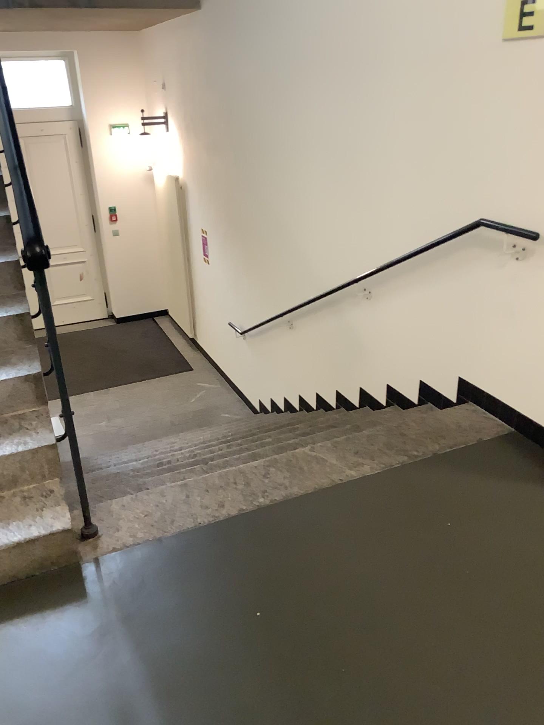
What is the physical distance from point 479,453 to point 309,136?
2382 mm

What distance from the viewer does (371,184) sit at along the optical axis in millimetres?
3369

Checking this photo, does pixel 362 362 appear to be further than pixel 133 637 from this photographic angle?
Yes

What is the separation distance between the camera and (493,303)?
2684 millimetres

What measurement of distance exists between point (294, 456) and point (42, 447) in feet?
3.45

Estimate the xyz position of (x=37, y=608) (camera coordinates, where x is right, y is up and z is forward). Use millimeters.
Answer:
(-718, -781, 1844)

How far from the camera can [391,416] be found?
3025 mm

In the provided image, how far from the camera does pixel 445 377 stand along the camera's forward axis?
122 inches

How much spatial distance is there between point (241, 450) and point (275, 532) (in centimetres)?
98

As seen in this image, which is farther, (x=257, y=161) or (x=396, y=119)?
(x=257, y=161)

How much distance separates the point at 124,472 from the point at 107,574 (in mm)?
982

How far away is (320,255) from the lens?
4086 millimetres

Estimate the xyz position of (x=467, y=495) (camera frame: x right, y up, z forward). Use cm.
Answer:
(75, -54, 230)

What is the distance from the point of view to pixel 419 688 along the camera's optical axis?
5.18 feet

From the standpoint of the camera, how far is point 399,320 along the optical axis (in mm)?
3400

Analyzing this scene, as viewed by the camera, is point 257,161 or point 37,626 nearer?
point 37,626

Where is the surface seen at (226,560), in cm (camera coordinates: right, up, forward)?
(-15, -69, 202)

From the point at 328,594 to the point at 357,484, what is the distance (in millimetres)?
600

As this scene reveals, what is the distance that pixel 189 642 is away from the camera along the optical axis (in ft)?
5.64

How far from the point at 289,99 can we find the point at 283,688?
3639 mm

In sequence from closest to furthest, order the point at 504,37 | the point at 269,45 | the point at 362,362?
the point at 504,37 < the point at 362,362 < the point at 269,45

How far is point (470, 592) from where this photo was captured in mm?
1869

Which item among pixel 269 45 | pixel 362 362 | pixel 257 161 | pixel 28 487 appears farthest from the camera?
pixel 257 161
